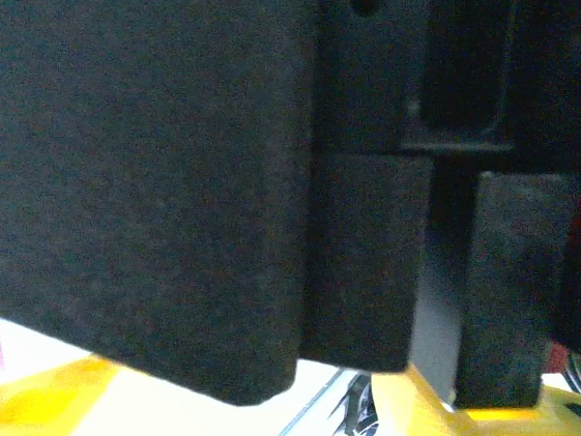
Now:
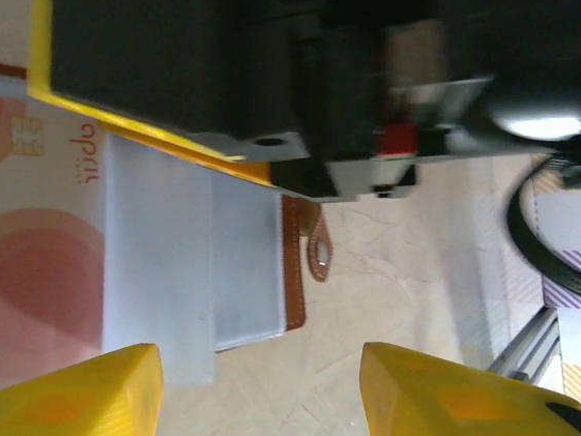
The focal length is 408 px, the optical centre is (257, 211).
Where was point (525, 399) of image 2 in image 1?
on the gripper
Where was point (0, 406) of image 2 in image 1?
on the gripper
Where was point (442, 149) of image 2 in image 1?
moved
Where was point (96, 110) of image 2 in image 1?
moved
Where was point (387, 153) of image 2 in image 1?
moved
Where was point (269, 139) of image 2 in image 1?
moved
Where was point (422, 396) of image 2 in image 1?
on the gripper
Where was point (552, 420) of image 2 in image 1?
on the gripper
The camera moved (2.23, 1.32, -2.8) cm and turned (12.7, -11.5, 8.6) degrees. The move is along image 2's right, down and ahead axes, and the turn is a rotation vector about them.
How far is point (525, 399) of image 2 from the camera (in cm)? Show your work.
In image 1: it moves with the camera, so can't triangulate
Depth ≈ 6.4 cm
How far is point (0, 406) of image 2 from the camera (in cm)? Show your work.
In image 1: it moves with the camera, so can't triangulate
Depth ≈ 6.4 cm
